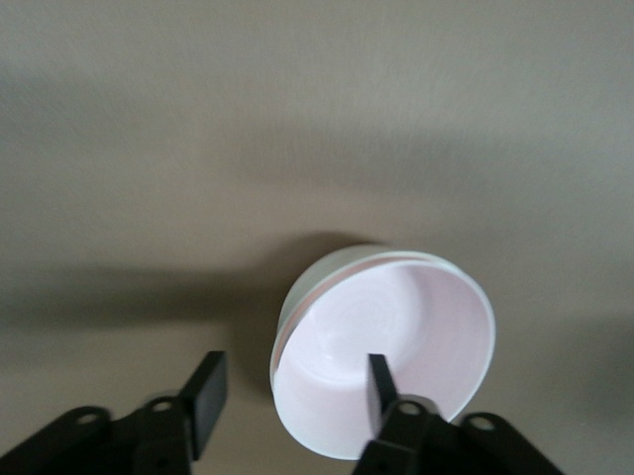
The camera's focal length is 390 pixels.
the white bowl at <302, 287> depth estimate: 19 centimeters
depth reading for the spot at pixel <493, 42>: 20 centimeters
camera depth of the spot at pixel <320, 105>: 19 centimeters
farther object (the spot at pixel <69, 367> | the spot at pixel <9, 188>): The spot at pixel <69, 367>
